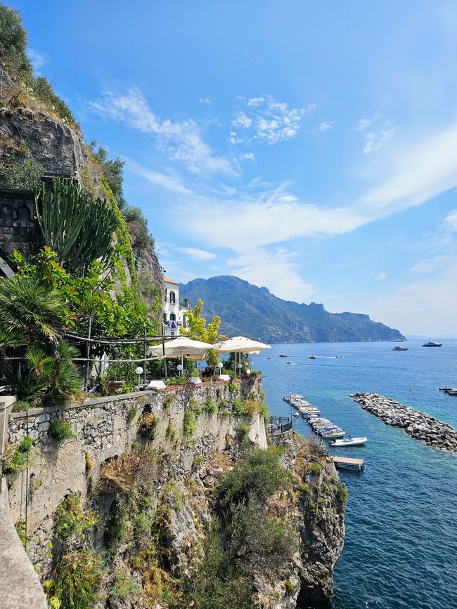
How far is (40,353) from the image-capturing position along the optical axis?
8.88m

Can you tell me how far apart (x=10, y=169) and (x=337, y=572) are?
34716 millimetres

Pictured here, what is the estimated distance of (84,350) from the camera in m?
14.2

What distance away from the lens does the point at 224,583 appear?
41.0 feet

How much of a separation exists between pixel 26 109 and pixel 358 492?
44.1 m

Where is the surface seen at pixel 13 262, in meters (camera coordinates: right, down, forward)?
(-8.13, -1.60, 12.91)

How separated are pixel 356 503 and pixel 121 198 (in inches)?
1626

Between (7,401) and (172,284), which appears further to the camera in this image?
(172,284)

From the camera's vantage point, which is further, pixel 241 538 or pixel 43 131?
pixel 43 131

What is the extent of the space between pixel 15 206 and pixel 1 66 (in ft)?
54.7

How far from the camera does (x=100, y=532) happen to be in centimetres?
999

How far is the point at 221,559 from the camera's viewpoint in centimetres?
1302

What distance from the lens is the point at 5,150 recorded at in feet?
69.3

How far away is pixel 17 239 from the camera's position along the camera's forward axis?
14320 millimetres

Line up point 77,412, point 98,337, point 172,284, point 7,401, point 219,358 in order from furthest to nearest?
point 172,284 > point 219,358 > point 98,337 > point 77,412 > point 7,401

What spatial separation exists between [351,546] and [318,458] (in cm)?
859

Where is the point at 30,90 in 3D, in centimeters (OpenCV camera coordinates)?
(-1421, -1540, 2448)

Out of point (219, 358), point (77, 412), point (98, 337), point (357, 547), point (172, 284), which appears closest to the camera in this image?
point (77, 412)

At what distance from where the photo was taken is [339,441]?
48.3 metres

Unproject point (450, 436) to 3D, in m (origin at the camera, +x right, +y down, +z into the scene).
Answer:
(32.48, 19.36, 49.94)

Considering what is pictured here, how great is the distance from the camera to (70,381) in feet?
29.8

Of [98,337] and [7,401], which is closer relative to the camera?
[7,401]

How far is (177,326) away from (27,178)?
33645mm
